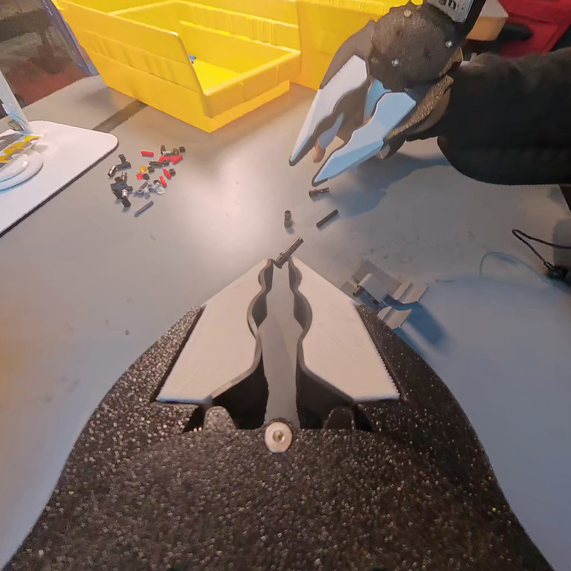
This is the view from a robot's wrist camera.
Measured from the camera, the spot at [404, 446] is 5.4 centimeters away.
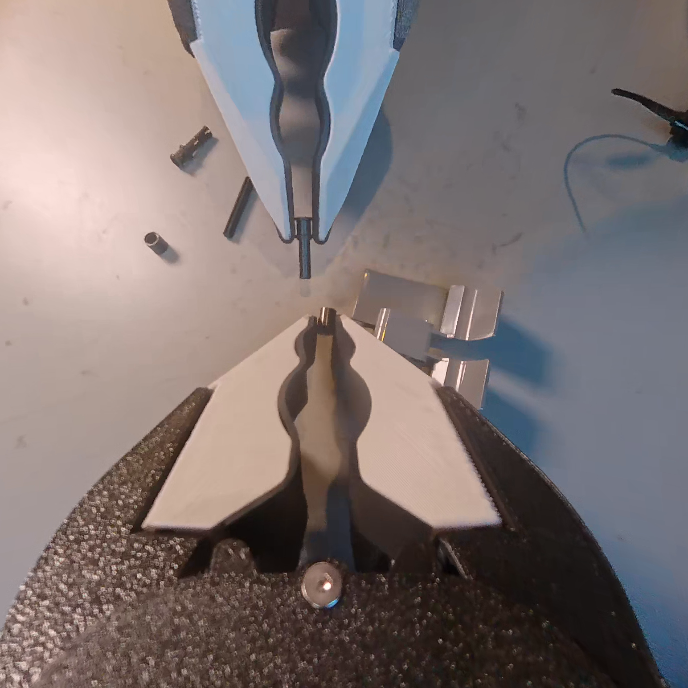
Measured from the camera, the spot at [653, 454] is 13.9 centimeters away.
